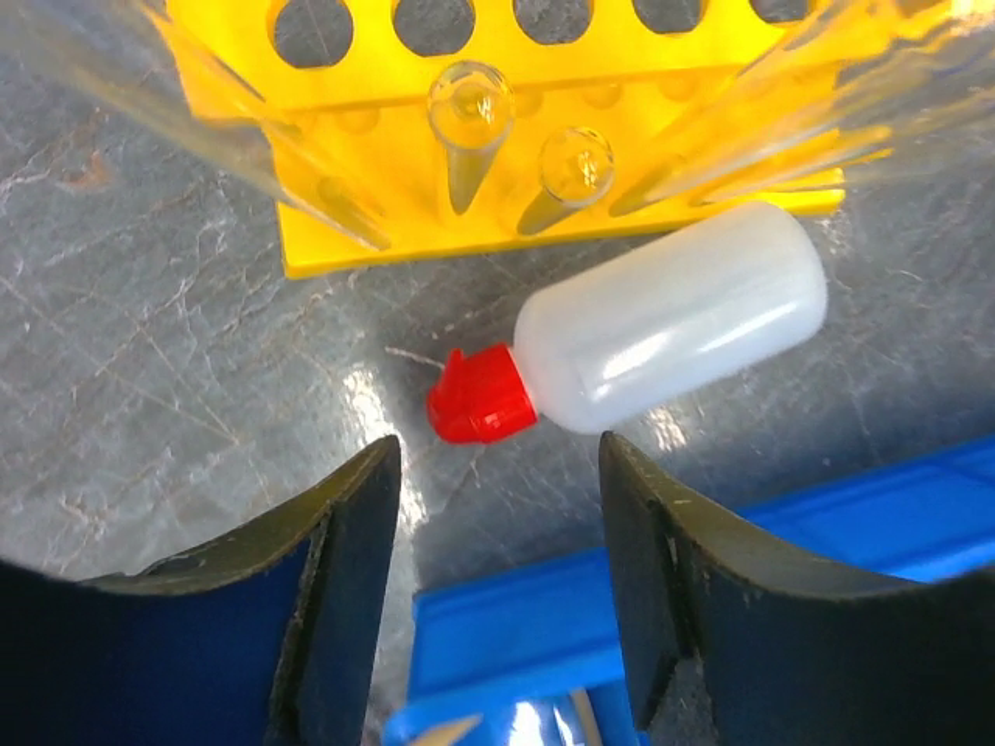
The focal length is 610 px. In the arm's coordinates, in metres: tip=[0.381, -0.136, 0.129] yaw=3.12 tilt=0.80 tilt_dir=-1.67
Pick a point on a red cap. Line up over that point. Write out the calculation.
Red cap: at (478, 403)
Where the gripper would land: (487, 410)
Gap right in the image: about -0.003 m
Gap up in the image: about 0.003 m
Image right, in the arm's axes = (cos(yaw), sin(yaw)) = (cos(3.12), sin(3.12)) = (-1.000, 0.022)
Image up, in the arm's axes = (-sin(yaw), cos(yaw)) = (-0.022, -1.000)
Move = gap right * image right + gap up * image up = -0.003 * (-1.000, 0.022) + 0.003 * (-0.022, -1.000) = (0.003, -0.003) m
New position = tip + move = (0.381, -0.136) + (0.003, -0.003) = (0.384, -0.139) m
Length of the move = sqrt(0.003^2 + (-0.003)^2) = 0.004 m
Already lined up (within 0.02 m)? 0.004 < 0.02, so yes
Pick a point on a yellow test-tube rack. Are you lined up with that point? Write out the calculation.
Yellow test-tube rack: at (619, 81)
Where the gripper would land: (487, 410)
Gap right in the image: about 0.037 m
Gap up in the image: about 0.099 m
Image right, in the arm's axes = (cos(yaw), sin(yaw)) = (cos(3.12), sin(3.12)) = (-1.000, 0.022)
Image up, in the arm's axes = (-sin(yaw), cos(yaw)) = (-0.022, -1.000)
Move = gap right * image right + gap up * image up = 0.037 * (-1.000, 0.022) + 0.099 * (-0.022, -1.000) = (-0.039, -0.098) m
New position = tip + move = (0.381, -0.136) + (-0.039, -0.098) = (0.342, -0.234) m
Length of the move = sqrt((-0.039)^2 + (-0.098)^2) = 0.105 m
Lined up (within 0.02 m)? 0.105 >= 0.02, so no
